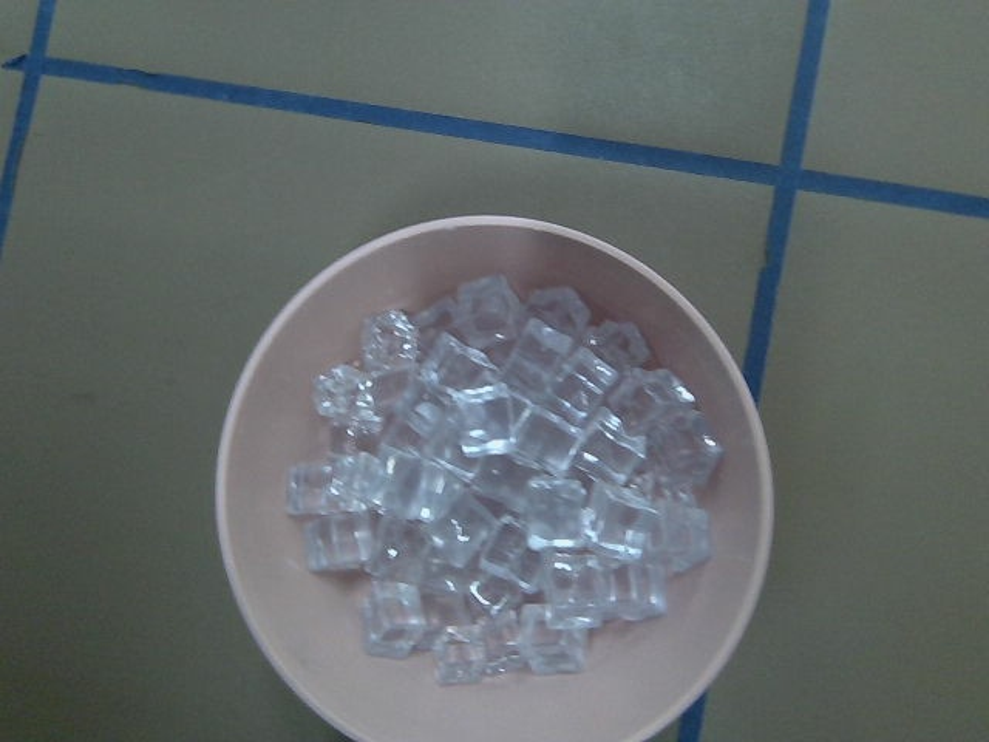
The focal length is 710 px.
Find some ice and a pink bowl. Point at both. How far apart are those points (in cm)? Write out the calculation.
Ice: pixel (393, 606), depth ~ 30.5 cm
Pink bowl: pixel (651, 668), depth ~ 27.5 cm
Offset across the image ~ 10.4 cm
Depth offset = 30.5 - 27.5 = 3.0 cm
Total distance = sqrt(offset across the image**2 + depth offset**2) = sqrt(10.4**2 + 3.0**2) = 10.8 cm
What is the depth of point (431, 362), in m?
0.307
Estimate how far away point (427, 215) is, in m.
0.363
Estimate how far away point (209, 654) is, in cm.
36.5
